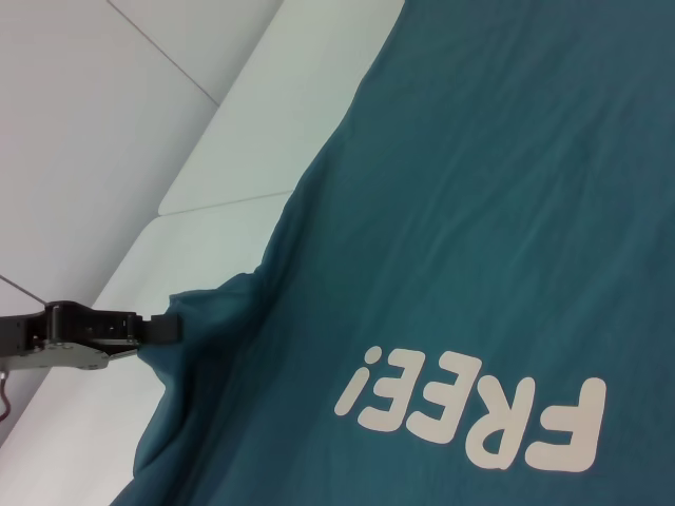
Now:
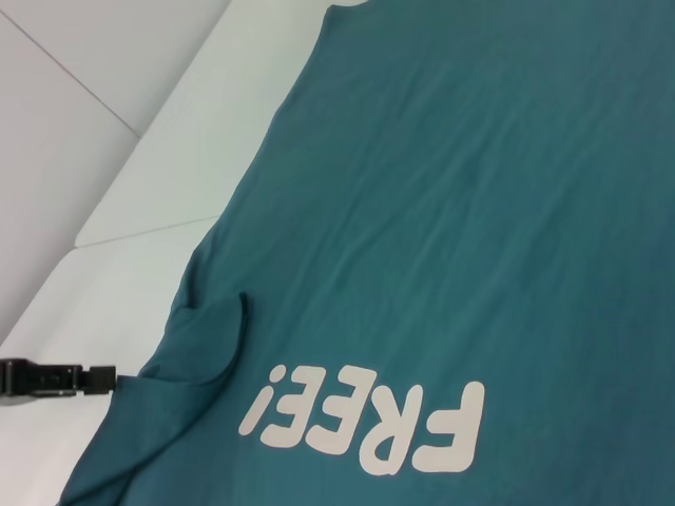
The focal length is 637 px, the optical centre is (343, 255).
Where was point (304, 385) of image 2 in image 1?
[402, 369]
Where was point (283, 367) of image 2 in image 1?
[378, 349]
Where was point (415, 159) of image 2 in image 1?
[517, 134]
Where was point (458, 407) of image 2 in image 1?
[576, 404]
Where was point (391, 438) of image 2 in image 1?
[501, 431]
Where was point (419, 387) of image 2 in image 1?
[530, 380]
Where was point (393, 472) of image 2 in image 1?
[504, 467]
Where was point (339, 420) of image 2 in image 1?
[441, 407]
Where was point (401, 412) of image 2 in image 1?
[510, 405]
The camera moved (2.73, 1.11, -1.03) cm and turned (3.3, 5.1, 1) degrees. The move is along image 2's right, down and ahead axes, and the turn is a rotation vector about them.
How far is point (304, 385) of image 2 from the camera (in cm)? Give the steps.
Same point in image 1: (402, 369)
Lens distortion: small
With the camera's turn undone = (402, 369) rotated by (-3.3, -5.1, -1) degrees = (348, 406)
Shift in x = 348 - 304 = 44 px
Pixels from centre = 348 - 343 = 5 px
Depth = (focal length * move right - pixels from centre * move ahead) / shift = (637 * 2.73 - 5 * (-1.03)) / 44 = (1739.01 - (-5.15)) / 44 = 1744.16 / 44 = 39.6 cm
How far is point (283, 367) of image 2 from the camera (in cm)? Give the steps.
Same point in image 1: (378, 349)
Lens distortion: small
With the camera's turn undone = (378, 349) rotated by (-3.3, -5.1, -1) degrees = (323, 387)
Shift in x = 323 - 283 = 40 px
Pixels from centre = 323 - 343 = -20 px
Depth = (focal length * move right - pixels from centre * move ahead) / shift = (637 * 2.73 - (-20) * (-1.03)) / 40 = (1739.01 - 20.6) / 40 = 1718.41 / 40 = 43.0 cm
